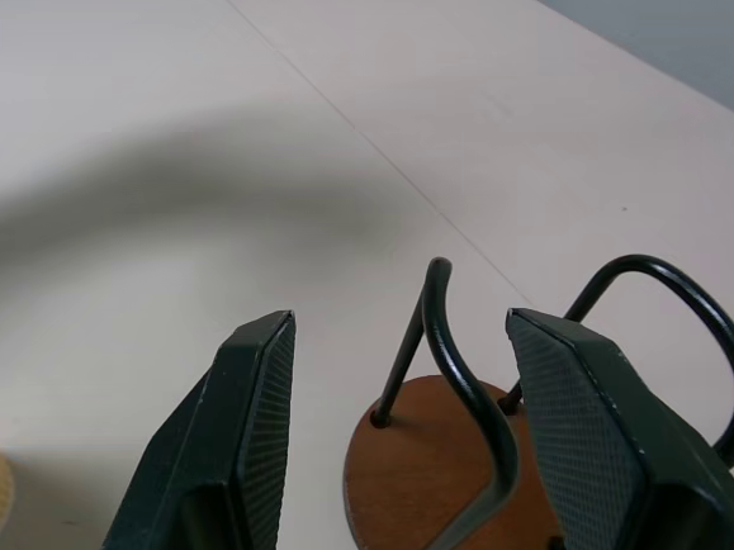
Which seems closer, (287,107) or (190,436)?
(190,436)

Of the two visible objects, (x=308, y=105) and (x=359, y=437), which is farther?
(x=308, y=105)

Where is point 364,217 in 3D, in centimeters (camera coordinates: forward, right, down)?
(31.9, -0.2, -3.6)

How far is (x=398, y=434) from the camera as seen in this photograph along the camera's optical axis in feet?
0.719

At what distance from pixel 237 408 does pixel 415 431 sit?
0.166 metres

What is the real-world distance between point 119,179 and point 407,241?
7.37 inches

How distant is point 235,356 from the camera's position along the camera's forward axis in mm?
76

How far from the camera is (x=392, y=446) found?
0.708 feet

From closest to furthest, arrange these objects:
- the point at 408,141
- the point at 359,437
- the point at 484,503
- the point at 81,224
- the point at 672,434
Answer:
the point at 672,434 < the point at 484,503 < the point at 359,437 < the point at 81,224 < the point at 408,141

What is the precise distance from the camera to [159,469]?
62mm

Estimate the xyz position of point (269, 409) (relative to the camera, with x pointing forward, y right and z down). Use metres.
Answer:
(0.074, -0.014, 0.020)

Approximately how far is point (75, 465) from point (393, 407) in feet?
0.443

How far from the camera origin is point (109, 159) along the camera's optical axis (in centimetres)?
32.3

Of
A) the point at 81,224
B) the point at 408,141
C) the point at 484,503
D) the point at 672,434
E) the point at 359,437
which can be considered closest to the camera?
the point at 672,434

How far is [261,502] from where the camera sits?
68 millimetres

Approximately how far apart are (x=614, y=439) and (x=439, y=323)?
0.175 feet

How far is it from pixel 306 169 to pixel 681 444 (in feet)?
1.001

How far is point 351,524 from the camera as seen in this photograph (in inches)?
7.66

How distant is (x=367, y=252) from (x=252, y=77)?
20.9 centimetres

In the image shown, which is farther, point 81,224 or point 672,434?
point 81,224

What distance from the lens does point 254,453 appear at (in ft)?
0.213

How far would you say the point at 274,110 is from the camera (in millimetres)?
382

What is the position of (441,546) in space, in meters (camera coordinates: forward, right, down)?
(0.151, 0.022, 0.082)
